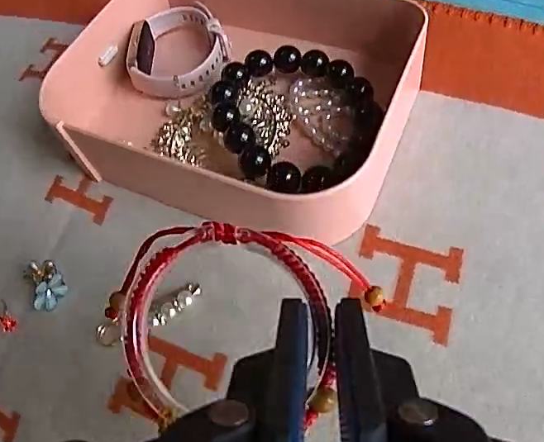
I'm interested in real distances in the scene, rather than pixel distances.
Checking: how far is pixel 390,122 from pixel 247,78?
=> 8.9 cm.
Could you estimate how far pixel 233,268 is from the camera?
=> 22.8 cm.
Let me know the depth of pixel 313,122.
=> 25.5 cm.
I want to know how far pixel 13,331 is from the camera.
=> 23.0 cm.
